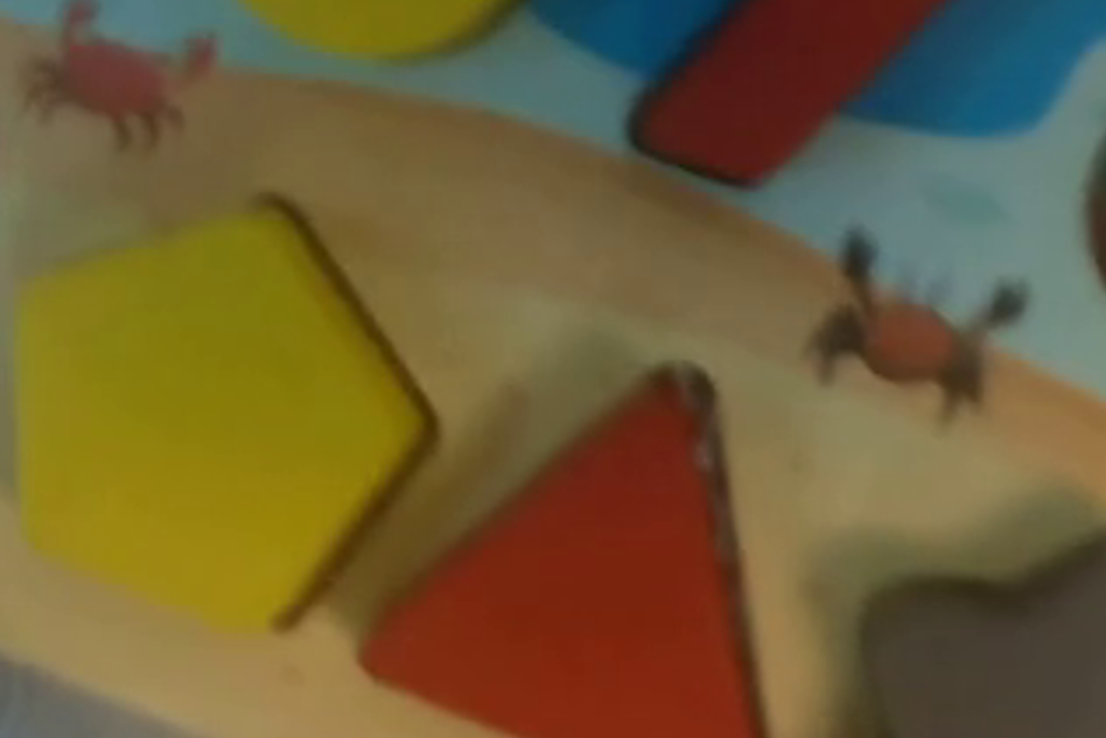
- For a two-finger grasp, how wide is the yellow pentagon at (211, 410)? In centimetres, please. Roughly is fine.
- ~4 cm.
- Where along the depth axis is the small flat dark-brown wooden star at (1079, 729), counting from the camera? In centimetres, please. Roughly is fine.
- ~17 cm.
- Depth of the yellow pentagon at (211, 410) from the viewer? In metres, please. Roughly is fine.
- ~0.19 m.
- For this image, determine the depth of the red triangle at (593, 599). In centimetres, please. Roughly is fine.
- ~18 cm.
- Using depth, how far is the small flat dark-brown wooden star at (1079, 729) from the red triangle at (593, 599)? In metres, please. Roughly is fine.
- ~0.04 m.
